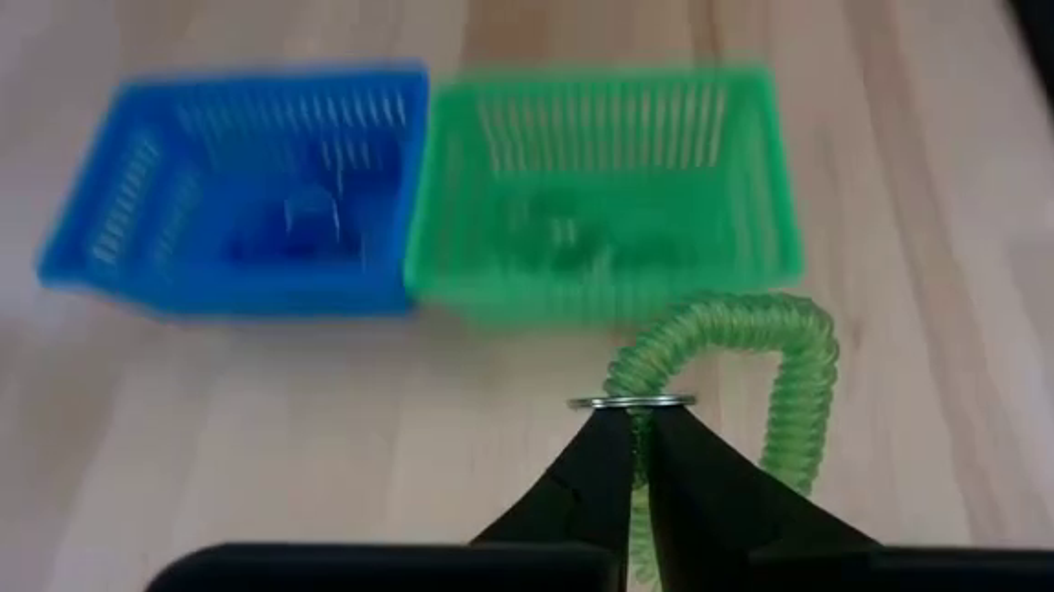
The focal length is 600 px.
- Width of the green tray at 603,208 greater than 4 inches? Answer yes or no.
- yes
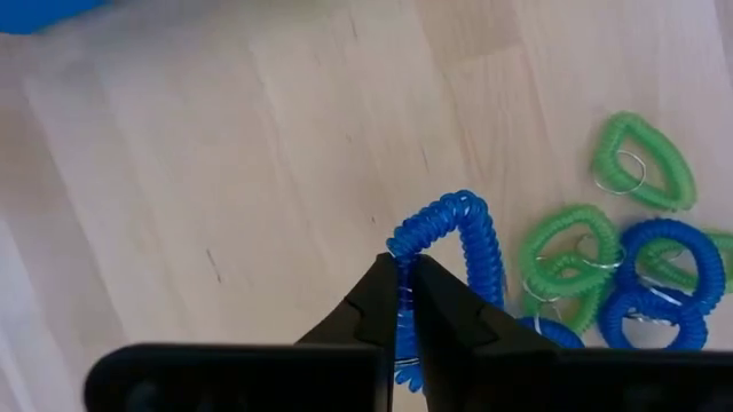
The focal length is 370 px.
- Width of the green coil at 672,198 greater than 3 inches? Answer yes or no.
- no
